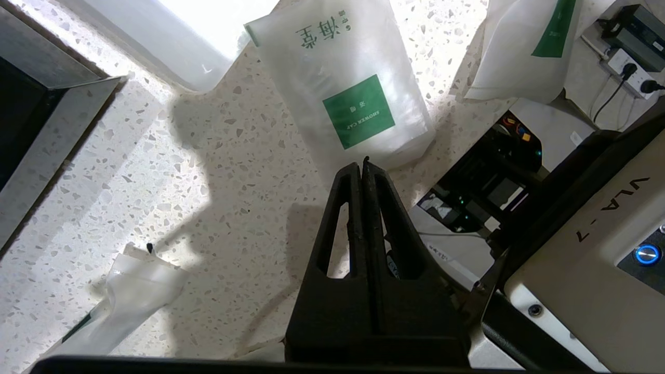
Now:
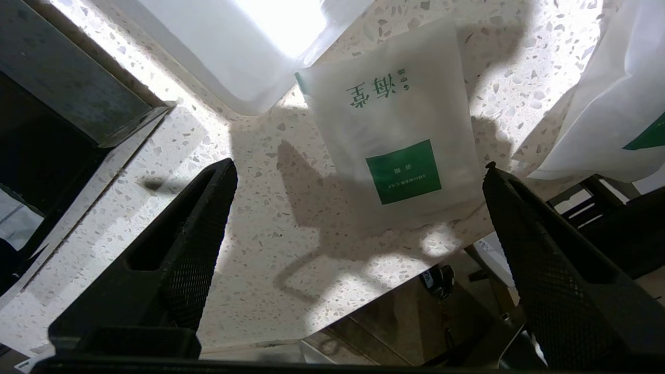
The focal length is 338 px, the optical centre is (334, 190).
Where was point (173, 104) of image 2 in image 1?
[124, 79]
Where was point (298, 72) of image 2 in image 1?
[249, 25]
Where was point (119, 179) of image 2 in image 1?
[65, 175]
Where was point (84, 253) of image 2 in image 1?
[21, 278]
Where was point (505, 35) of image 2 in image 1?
out of view
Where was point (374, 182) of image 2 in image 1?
[334, 125]
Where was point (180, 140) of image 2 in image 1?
[133, 118]
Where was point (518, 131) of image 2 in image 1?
[449, 67]
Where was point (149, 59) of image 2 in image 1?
[96, 35]
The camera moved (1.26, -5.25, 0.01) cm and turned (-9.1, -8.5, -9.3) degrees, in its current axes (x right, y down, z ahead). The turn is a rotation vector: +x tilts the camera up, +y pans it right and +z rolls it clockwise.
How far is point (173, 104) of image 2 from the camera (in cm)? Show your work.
Same point in image 1: (124, 79)
Lens distortion: small
With the camera's turn undone = (124, 79) rotated by (9.1, 8.5, 9.3) degrees = (200, -2)
Shift in y = -2 - 104 = -106 px
Pixels from centre = -2 - 190 = -192 px
Depth = (focal length * move down - pixels from centre * move ahead) / shift = (338 * (-5.25) - (-192) * 0.01) / (-106) = (-1774.5 - (-1.92)) / (-106) = -1772.58 / (-106) = 16.7 cm
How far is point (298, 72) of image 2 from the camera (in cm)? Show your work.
Same point in image 1: (249, 25)
Lens distortion: small
With the camera's turn undone = (249, 25) rotated by (9.1, 8.5, 9.3) degrees = (329, -52)
Shift in y = -52 - 72 = -124 px
Pixels from centre = -52 - 190 = -242 px
Depth = (focal length * move down - pixels from centre * move ahead) / shift = (338 * (-5.25) - (-242) * 0.01) / (-124) = (-1774.5 - (-2.42)) / (-124) = -1772.08 / (-124) = 14.3 cm
